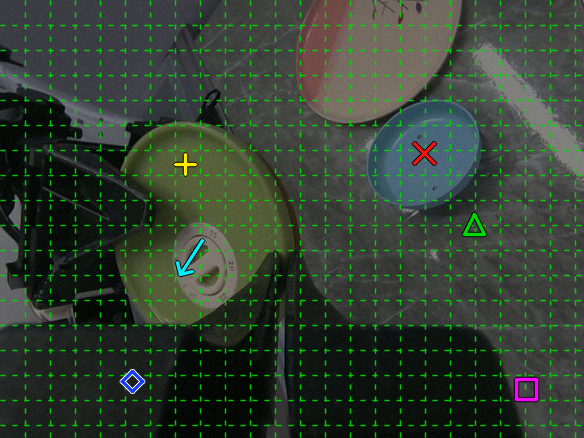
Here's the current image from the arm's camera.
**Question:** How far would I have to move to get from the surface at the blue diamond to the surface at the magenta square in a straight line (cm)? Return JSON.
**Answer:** {"result_cm": 37.2}

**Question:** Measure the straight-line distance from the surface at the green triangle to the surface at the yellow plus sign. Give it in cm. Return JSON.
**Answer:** {"result_cm": 28.1}

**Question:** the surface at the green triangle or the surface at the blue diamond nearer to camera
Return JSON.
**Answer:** {"result": "surface at the blue diamond"}

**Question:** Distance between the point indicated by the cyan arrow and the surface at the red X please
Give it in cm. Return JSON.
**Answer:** {"result_cm": 27.9}

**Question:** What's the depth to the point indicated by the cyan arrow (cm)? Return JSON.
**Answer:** {"result_cm": 18.5}

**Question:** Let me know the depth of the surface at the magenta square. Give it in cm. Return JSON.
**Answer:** {"result_cm": 30.6}

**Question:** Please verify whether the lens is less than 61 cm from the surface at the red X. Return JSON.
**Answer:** {"result": true}

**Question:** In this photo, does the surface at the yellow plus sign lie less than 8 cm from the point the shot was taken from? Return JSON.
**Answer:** {"result": false}

